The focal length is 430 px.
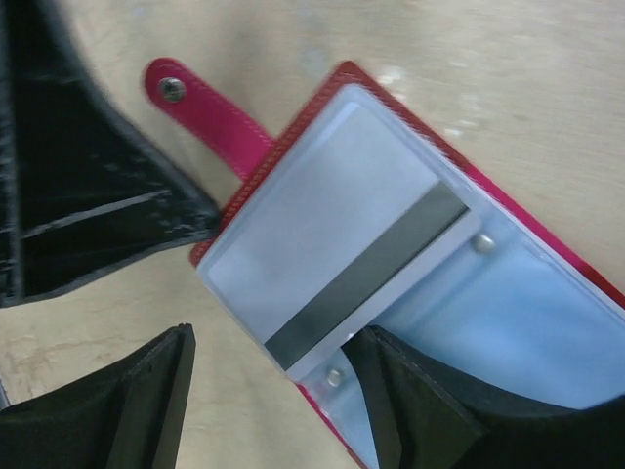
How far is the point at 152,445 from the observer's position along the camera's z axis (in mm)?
98

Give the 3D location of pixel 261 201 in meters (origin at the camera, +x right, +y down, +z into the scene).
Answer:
(-0.020, -0.012, 0.160)

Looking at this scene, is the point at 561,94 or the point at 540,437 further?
the point at 561,94

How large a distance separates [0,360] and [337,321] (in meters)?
0.223

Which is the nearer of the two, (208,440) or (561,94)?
(561,94)

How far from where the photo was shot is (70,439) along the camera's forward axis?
0.198 ft

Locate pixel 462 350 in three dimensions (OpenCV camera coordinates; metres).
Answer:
(0.047, 0.037, 0.138)

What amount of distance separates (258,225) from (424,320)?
68 mm

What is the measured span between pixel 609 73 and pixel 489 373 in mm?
95

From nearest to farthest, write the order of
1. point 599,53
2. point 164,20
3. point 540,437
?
point 540,437 → point 599,53 → point 164,20

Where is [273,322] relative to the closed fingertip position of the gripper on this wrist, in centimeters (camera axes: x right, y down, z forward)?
(-0.2, 0.5, 1.1)

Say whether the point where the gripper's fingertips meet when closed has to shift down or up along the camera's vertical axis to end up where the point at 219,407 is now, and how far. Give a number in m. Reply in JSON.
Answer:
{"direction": "down", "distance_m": 0.049}

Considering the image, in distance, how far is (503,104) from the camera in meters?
0.138

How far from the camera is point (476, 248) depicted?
0.441 feet

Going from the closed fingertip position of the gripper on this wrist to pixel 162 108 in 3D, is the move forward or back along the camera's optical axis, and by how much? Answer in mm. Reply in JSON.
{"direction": "forward", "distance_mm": 37}

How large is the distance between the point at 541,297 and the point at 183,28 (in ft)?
0.561

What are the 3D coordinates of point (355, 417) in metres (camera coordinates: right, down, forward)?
(0.016, 0.068, 0.157)

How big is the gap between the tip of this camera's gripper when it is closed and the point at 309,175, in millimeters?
50

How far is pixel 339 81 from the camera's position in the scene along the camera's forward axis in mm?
153

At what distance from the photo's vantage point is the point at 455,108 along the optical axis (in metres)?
0.143

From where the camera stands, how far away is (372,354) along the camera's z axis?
131 millimetres

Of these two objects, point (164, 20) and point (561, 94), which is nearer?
point (561, 94)

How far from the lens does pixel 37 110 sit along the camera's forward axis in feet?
0.325

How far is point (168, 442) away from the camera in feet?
0.369

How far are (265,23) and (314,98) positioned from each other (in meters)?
0.038

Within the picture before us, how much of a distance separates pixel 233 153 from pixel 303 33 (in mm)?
53

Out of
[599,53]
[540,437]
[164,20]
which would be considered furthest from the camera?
[164,20]
